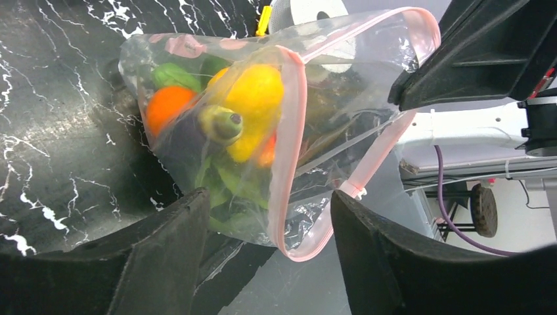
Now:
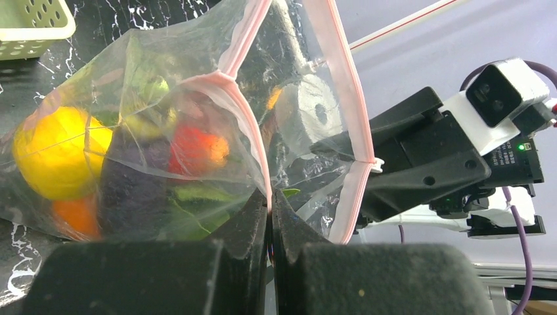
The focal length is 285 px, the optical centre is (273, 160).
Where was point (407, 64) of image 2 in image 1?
out of view
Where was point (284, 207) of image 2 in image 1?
on the gripper
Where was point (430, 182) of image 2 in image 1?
moved
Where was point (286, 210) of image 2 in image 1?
on the gripper
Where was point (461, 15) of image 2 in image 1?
out of view
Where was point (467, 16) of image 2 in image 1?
out of view
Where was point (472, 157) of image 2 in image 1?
moved
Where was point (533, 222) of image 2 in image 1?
out of view
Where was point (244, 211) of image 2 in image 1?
on the gripper
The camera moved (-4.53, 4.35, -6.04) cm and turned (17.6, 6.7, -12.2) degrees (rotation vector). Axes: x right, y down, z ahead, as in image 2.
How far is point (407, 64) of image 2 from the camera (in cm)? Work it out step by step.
In image 1: out of view, so can't triangulate
Depth ≈ 73.4 cm
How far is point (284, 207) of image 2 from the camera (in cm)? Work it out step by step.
In image 1: it moves with the camera, so can't triangulate
Depth ≈ 11.1 cm
